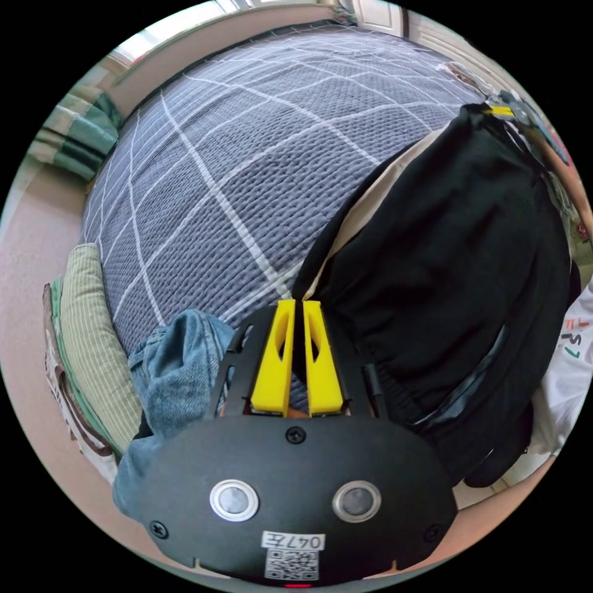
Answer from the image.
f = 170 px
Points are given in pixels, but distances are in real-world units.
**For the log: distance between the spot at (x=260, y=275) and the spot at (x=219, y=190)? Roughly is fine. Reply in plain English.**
The 3D distance between the spot at (x=260, y=275) and the spot at (x=219, y=190) comes to 16 cm.

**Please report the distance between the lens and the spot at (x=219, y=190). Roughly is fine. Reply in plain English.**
The spot at (x=219, y=190) has a depth from the camera of 23 cm.

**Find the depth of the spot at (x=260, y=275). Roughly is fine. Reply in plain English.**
The spot at (x=260, y=275) has a depth from the camera of 22 cm.

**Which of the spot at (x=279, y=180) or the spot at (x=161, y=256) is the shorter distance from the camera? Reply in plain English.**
In this photo, of the spot at (x=279, y=180) and the spot at (x=161, y=256), the one closer to the camera is the spot at (x=279, y=180).

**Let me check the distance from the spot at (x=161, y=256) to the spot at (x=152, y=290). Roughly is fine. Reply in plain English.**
Measured in 3D, the distance from the spot at (x=161, y=256) to the spot at (x=152, y=290) is 6 cm.

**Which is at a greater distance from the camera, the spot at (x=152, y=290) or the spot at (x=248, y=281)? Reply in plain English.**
Between the spot at (x=152, y=290) and the spot at (x=248, y=281), the greater distance from the camera belongs to the spot at (x=152, y=290).

